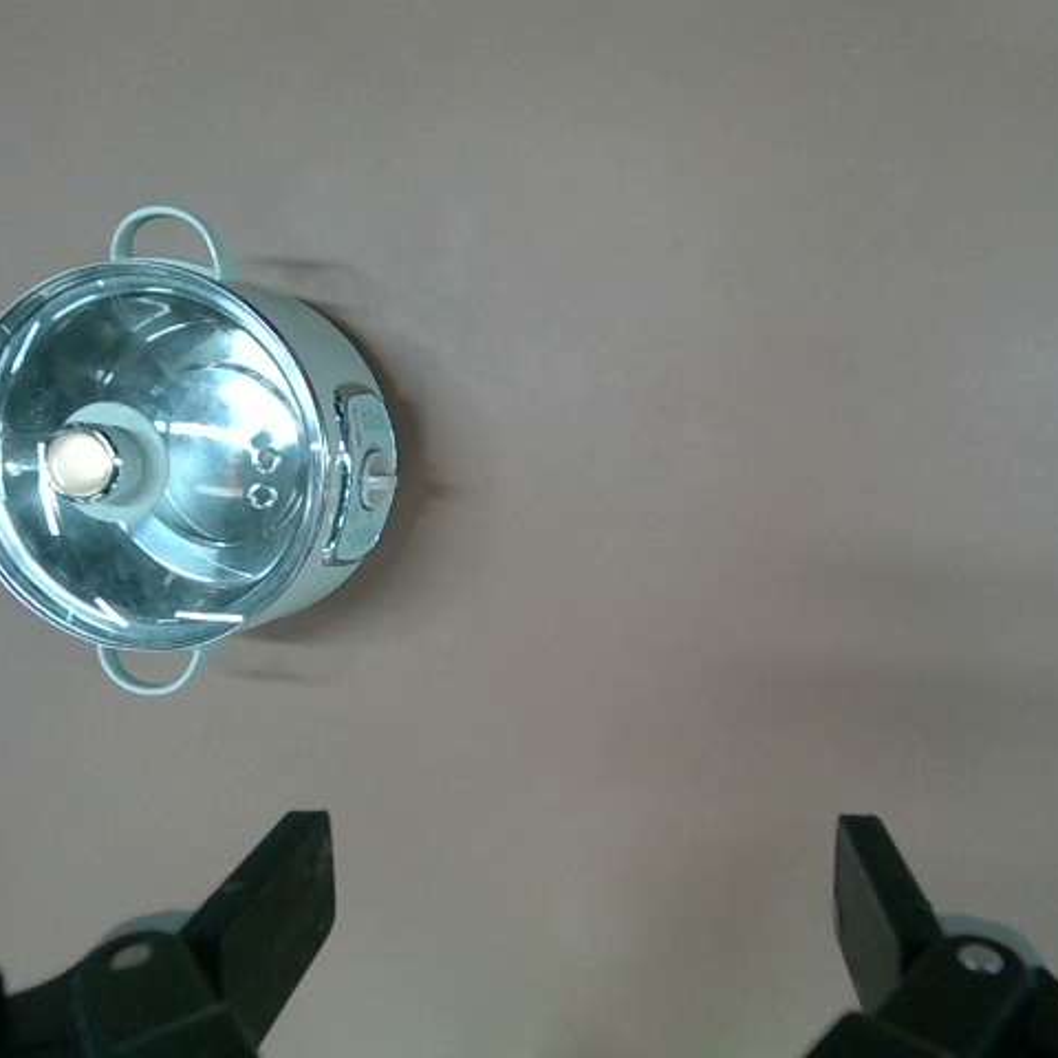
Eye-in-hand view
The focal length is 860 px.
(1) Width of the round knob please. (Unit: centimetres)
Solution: 4.0 centimeters.
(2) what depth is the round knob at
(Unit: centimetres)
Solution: 47.1 centimeters.
